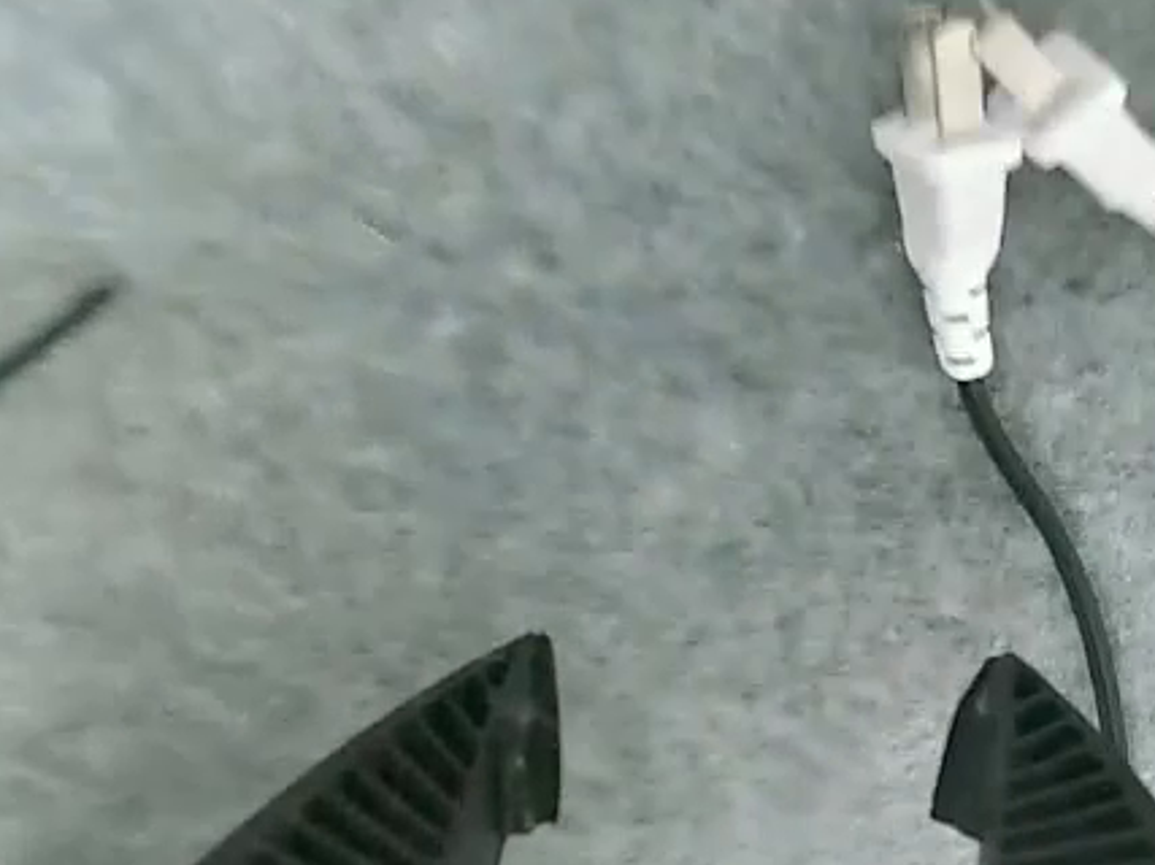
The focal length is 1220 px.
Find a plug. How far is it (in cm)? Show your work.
Pixel: (948, 158)
Edge pixels: (898, 208), (1005, 178)
Size in pixels = sqrt((1005 - 898)^2 + (208 - 178)^2) = 111 px
Real size ≈ 1.5 cm
Depth = focal length * real size / size in pixels = 1220 * 1.5 / 111 = 16.5 cm
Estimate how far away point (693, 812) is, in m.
0.222
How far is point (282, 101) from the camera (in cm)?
17.6
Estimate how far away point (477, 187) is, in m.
0.182
